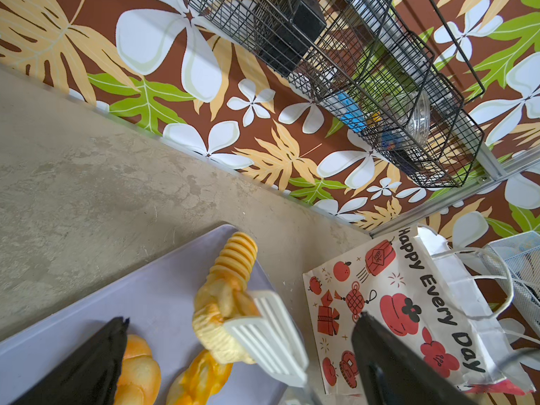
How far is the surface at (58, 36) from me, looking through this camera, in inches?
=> 13.2 in.
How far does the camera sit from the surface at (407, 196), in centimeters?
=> 81.6 cm.
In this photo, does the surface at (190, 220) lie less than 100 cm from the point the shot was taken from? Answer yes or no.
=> Yes.
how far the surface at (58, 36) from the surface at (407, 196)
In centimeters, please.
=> 94.1 cm.
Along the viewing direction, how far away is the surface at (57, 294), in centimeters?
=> 25.4 cm.
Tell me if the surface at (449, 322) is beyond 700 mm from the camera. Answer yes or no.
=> No.
